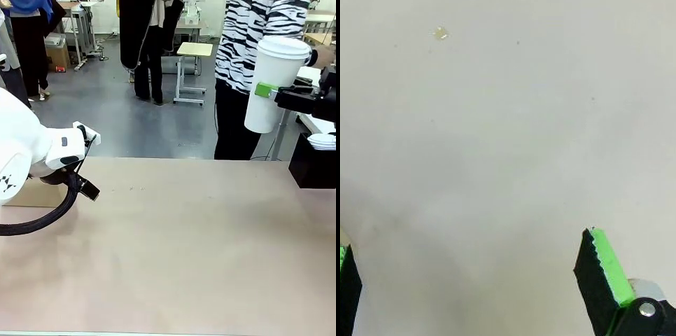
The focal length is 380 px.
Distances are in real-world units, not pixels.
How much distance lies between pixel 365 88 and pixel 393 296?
0.468 ft

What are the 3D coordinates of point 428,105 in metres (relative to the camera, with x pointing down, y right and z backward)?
(-0.042, -0.053, -0.252)

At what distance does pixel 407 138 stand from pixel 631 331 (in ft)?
0.647

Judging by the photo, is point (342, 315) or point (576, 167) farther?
point (576, 167)

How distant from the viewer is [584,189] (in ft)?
0.856

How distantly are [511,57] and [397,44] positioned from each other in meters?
0.081

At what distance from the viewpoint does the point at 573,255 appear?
10.04 inches

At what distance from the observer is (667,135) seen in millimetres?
275

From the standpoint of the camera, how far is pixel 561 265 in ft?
0.831

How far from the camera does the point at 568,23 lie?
0.273 meters

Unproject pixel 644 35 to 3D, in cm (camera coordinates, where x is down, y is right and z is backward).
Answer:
(-10.2, 11.2, -28.2)

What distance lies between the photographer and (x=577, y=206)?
25.9 centimetres

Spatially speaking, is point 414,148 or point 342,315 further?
point 414,148

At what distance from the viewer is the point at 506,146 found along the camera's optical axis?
0.256 metres

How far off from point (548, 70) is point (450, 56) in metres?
0.069

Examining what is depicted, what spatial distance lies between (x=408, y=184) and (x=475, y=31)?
118 mm

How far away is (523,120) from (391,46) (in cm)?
10.7

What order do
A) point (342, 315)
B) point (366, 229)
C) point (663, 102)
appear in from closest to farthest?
point (342, 315), point (366, 229), point (663, 102)

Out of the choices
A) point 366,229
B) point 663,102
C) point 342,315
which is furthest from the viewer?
point 663,102

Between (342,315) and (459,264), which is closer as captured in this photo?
(342,315)

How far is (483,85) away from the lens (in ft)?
0.848

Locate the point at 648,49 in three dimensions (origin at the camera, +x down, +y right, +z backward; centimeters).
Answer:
(-9.1, 11.4, -28.1)

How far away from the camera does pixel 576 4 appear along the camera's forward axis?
276 mm
